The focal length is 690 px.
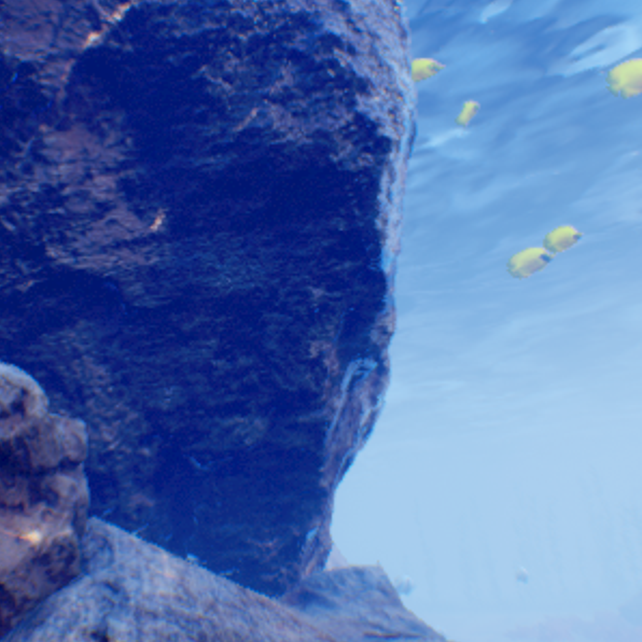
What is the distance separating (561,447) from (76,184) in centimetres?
7712

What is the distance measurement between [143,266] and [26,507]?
2002mm

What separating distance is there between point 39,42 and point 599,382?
45.7m

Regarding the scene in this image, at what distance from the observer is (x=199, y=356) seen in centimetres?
568

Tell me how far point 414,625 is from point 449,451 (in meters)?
67.3

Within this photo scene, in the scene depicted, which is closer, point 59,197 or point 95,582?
point 95,582

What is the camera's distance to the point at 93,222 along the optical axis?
5.00 metres

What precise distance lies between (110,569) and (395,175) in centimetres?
356

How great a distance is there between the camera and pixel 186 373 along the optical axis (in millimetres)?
5698

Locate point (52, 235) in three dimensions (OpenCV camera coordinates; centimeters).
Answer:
(-198, -63, 485)

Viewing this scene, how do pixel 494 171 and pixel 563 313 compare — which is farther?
pixel 563 313

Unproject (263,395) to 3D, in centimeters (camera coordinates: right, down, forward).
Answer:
(-52, 62, 594)

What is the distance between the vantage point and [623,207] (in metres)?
21.2

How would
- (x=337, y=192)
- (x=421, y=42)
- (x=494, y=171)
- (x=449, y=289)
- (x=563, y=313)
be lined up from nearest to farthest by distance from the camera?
(x=337, y=192) → (x=421, y=42) → (x=494, y=171) → (x=449, y=289) → (x=563, y=313)

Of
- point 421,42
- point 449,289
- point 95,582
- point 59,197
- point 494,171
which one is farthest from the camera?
point 449,289

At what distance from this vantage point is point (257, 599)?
468cm

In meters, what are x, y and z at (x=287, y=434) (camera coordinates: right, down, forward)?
(-0.32, 0.97, 6.10)

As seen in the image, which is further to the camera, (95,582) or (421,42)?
(421,42)

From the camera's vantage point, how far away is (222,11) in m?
5.04

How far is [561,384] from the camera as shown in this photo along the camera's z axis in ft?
148

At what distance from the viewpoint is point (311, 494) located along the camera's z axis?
6.63 meters

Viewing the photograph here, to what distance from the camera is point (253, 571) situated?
22.0ft

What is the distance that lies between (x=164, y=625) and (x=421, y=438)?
58.9m
